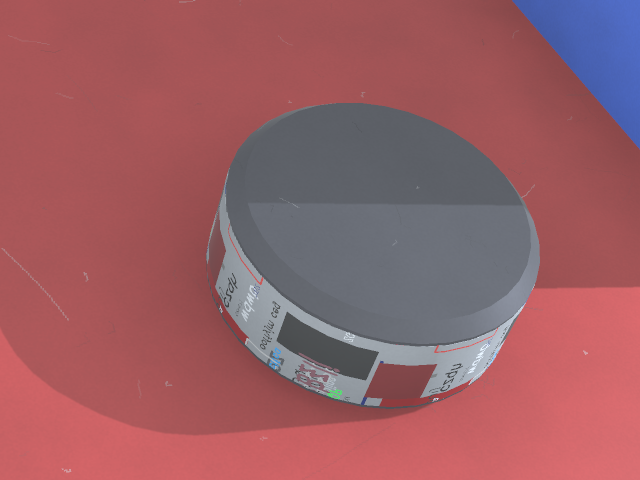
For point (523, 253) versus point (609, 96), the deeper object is point (609, 96).
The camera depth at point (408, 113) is 0.38 m.
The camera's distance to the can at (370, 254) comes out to 0.34 m.
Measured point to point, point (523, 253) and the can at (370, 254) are 0.04 m apart.
